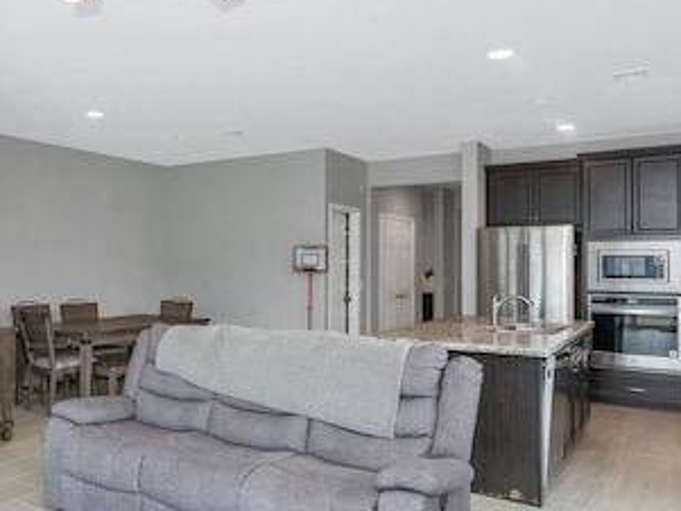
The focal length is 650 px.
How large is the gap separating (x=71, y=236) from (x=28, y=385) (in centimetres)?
184

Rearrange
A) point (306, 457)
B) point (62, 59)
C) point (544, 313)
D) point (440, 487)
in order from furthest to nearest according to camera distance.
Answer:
1. point (544, 313)
2. point (62, 59)
3. point (306, 457)
4. point (440, 487)

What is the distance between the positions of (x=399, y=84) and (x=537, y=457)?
2.66m

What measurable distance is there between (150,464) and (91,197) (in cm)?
478

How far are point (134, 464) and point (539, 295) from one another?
15.4 ft

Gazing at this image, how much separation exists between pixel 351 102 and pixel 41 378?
3.89 m

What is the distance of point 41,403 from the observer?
5805 millimetres

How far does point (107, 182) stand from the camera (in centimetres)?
724

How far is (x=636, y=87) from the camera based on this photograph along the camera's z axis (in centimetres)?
523

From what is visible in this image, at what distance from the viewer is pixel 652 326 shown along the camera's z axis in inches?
263

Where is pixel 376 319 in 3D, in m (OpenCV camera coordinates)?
(0.38, 0.81, 8.35)

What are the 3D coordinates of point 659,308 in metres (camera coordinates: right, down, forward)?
(2.84, 0.49, 6.66)

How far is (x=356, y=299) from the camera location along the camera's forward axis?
26.2 ft

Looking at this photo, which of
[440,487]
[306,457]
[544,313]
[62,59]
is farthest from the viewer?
[544,313]

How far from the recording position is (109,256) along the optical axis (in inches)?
285

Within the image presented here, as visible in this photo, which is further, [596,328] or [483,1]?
[596,328]

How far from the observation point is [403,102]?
5434 mm

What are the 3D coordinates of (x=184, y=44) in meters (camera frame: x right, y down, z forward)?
(-0.96, -1.28, 3.81)

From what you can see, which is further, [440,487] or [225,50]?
[225,50]

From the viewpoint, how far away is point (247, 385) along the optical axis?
3.34 metres

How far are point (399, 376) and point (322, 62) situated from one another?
7.35 ft

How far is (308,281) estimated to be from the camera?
7.25 metres

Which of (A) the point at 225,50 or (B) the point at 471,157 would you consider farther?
(B) the point at 471,157
